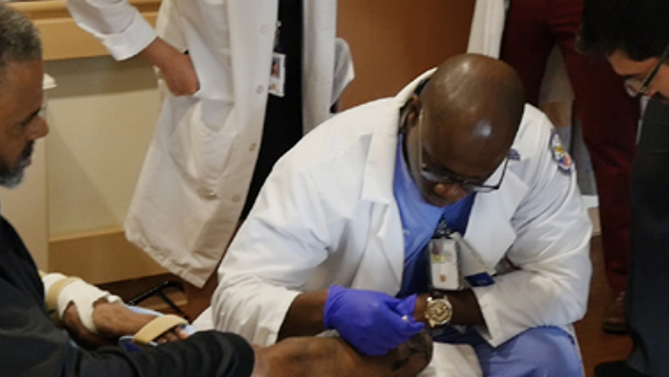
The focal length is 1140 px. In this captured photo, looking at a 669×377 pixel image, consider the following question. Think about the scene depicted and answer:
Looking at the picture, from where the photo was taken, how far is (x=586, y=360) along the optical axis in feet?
9.26

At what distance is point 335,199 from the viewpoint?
6.28 ft

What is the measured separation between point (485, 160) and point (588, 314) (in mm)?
1432

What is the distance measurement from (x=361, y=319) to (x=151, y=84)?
5.24 feet

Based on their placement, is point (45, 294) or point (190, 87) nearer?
point (45, 294)

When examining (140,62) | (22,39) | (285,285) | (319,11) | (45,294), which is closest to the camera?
(22,39)

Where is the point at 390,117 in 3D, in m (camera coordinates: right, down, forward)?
(0.09, -0.12, 1.94)

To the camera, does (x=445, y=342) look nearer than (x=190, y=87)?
Yes

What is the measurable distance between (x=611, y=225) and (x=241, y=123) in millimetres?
1126

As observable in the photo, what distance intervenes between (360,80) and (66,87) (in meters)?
0.89

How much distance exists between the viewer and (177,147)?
2.68 m

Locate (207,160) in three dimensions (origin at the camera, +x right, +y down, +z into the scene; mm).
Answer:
(-288, -64, 2600)

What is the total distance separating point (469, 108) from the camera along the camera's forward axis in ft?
5.79

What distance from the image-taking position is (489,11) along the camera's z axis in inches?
118

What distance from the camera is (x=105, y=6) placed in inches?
95.6

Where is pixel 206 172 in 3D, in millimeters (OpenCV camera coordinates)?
(-294, -36, 2619)

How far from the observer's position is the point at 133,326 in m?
1.64

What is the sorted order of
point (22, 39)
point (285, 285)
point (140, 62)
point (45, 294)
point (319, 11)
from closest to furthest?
point (22, 39)
point (45, 294)
point (285, 285)
point (319, 11)
point (140, 62)

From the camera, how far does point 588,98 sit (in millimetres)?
2953

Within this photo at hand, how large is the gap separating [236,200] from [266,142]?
6.4 inches

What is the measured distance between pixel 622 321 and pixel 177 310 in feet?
3.90

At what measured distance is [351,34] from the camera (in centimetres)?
341

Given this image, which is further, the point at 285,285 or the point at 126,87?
the point at 126,87
